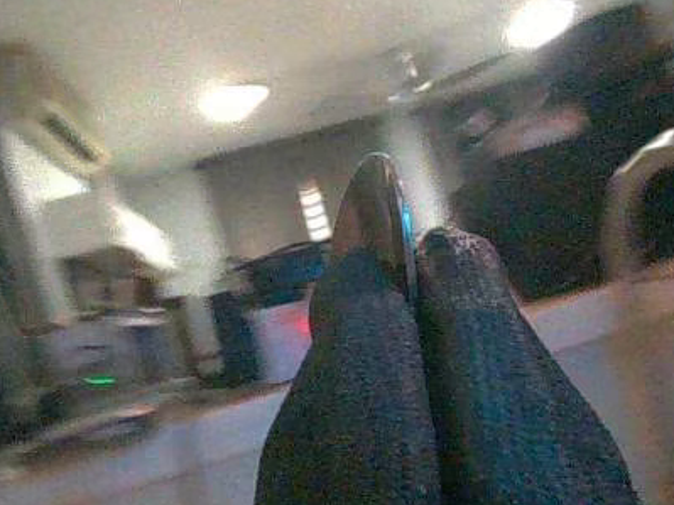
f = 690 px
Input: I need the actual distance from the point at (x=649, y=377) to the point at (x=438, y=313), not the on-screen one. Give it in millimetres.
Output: 492
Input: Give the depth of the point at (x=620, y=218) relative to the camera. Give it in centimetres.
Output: 47
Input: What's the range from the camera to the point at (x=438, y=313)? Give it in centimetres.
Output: 8
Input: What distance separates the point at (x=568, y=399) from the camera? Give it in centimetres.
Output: 7
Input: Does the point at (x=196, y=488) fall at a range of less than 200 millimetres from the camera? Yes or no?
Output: No.
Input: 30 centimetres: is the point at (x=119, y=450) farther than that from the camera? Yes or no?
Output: Yes.
